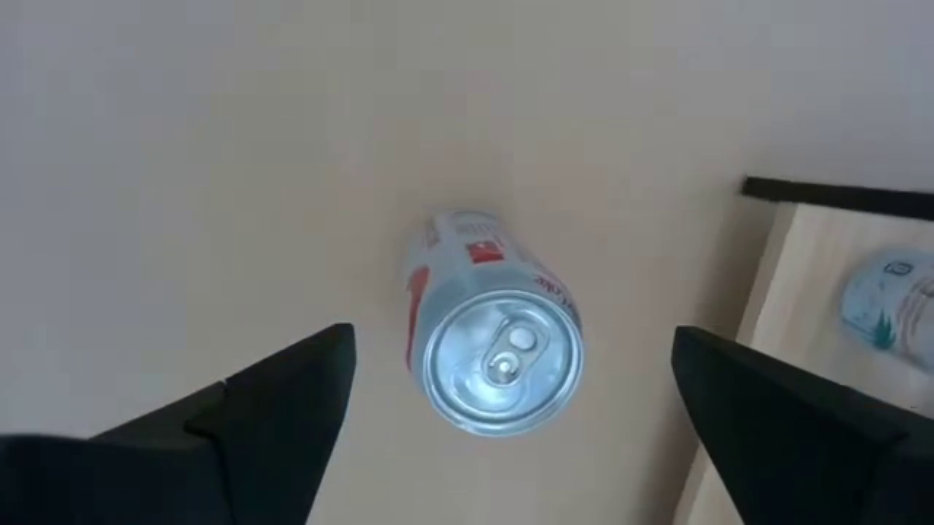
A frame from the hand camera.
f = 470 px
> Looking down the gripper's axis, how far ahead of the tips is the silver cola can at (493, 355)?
4 cm.
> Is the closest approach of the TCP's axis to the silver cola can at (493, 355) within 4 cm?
Yes.
